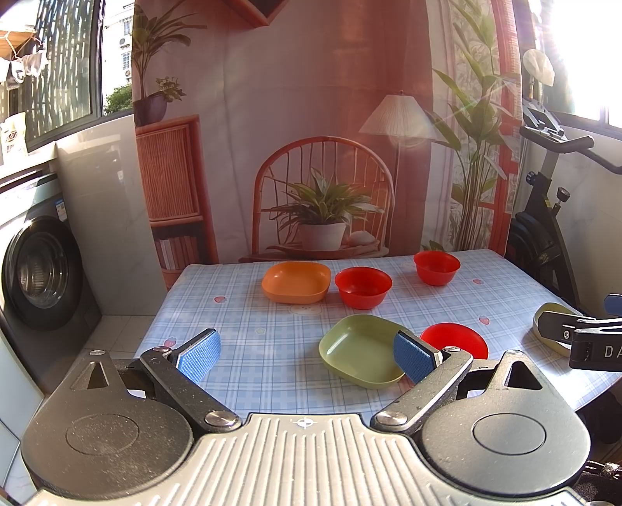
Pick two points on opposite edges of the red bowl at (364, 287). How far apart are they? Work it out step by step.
Actual size ≈ 10.7 cm
Edges: (338, 288), (390, 288)
Size in pixels = 390 - 338 = 52 px
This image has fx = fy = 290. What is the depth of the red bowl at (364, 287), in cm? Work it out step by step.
Depth = focal length * actual size / size in pixels = 290 * 10.7 / 52 = 59.7 cm
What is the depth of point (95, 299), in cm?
128.3
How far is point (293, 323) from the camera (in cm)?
53.7
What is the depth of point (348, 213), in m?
0.822
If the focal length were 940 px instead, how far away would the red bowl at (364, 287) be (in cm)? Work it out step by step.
Depth = focal length * actual size / size in pixels = 940 * 10.7 / 52 = 193.4 cm
